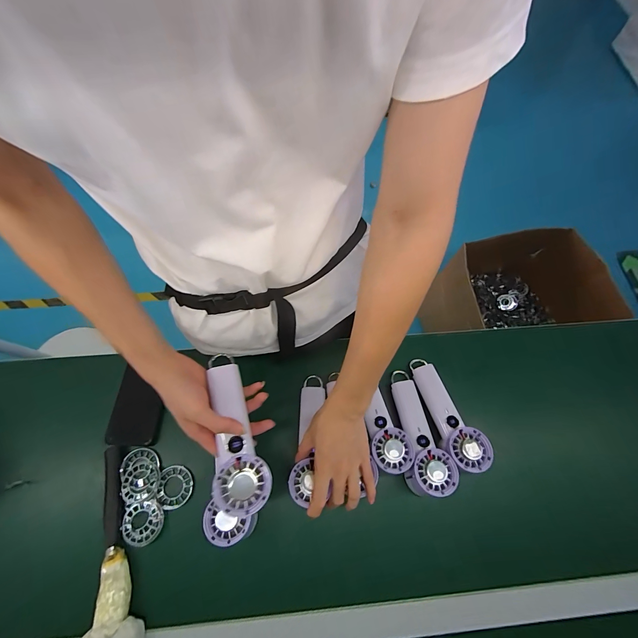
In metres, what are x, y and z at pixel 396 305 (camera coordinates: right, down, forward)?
(0.077, -0.013, 0.309)

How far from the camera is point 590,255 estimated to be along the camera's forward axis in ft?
3.341

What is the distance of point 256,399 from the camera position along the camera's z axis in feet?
1.336

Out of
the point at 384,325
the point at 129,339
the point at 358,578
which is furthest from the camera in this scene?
the point at 358,578

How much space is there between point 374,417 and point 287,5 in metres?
0.479

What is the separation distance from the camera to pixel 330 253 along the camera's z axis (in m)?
0.346

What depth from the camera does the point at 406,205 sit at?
0.266m

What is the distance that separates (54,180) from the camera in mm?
334

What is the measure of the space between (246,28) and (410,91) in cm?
10.7

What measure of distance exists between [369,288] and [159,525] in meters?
0.463

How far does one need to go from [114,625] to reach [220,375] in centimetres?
33.5

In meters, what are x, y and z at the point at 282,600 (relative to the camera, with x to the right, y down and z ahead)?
(-0.057, 0.440, 0.489)

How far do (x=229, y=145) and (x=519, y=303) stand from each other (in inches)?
54.24

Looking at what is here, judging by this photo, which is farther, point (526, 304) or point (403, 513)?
point (526, 304)

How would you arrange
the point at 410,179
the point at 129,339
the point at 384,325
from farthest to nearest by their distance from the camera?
the point at 129,339 > the point at 384,325 > the point at 410,179

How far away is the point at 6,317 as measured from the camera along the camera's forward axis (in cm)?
143.0

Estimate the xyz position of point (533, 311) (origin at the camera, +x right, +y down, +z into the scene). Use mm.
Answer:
(855, -29, 1246)

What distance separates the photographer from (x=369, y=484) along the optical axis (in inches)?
16.59

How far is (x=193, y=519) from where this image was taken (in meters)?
0.498

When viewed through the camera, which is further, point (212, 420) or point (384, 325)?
point (212, 420)

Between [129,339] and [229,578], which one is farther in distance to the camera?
[229,578]

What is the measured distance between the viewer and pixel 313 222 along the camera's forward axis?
0.981 ft

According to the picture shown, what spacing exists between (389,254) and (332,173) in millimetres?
90
